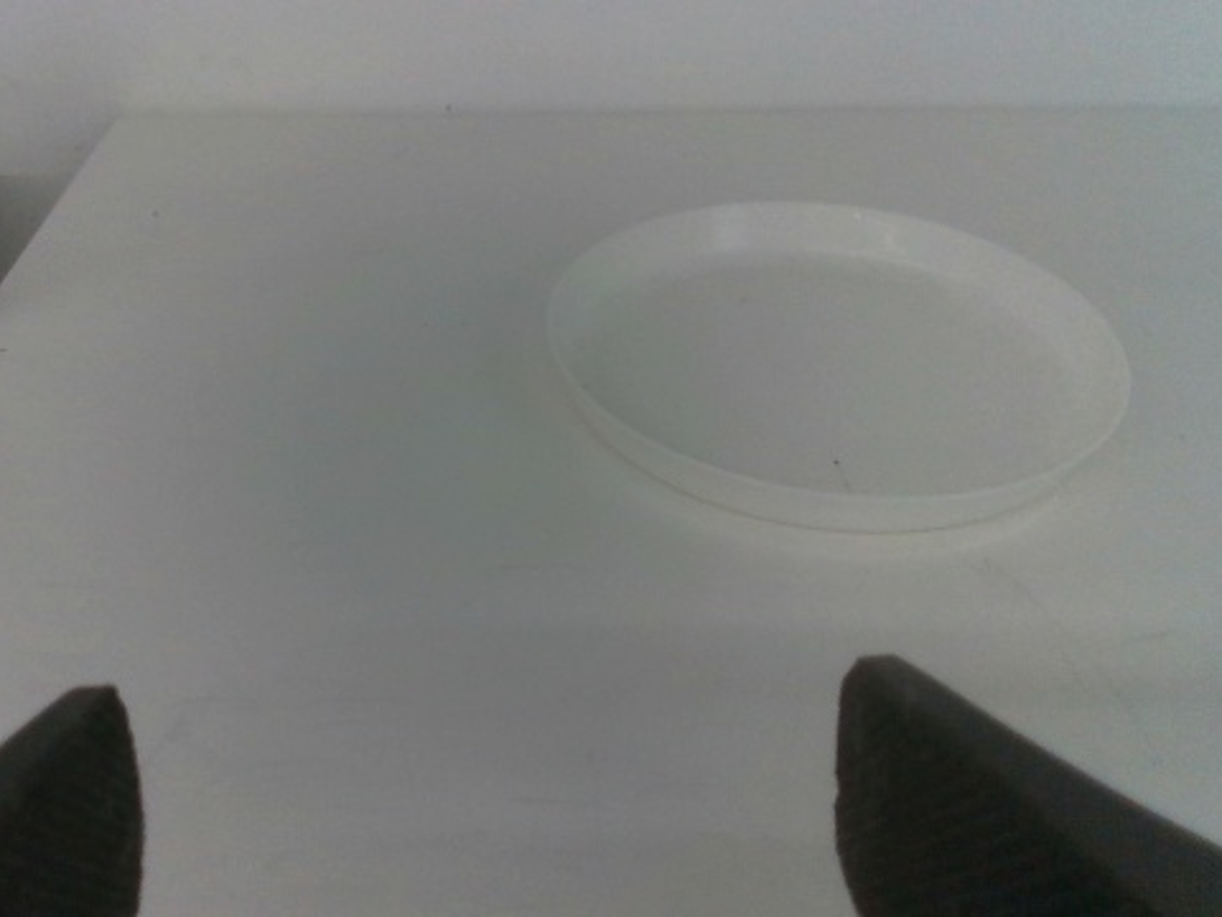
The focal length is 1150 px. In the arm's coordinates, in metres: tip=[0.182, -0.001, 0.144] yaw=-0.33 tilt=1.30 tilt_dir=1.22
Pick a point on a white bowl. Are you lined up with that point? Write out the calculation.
White bowl: pixel (838, 362)
Going straight down, the gripper lands: below the image
Error right in the image: about 0.133 m
Error up in the image: about 0.261 m
Image right, in the arm's axes = (cos(yaw), sin(yaw)) = (cos(-0.33), sin(-0.33)) = (0.946, -0.324)
Image up, in the arm's axes = (-sin(yaw), cos(yaw)) = (0.324, 0.946)
Move = error right * image right + error up * image up = 0.133 * (0.946, -0.324) + 0.261 * (0.324, 0.946) = (0.210, 0.204) m
Target = tip + move = (0.182, -0.001) + (0.210, 0.204) = (0.392, 0.203) m
Length of the move = sqrt(0.210^2 + 0.204^2) = 0.293 m
Lined up (within 0.02 m)? 0.293 >= 0.02, so no
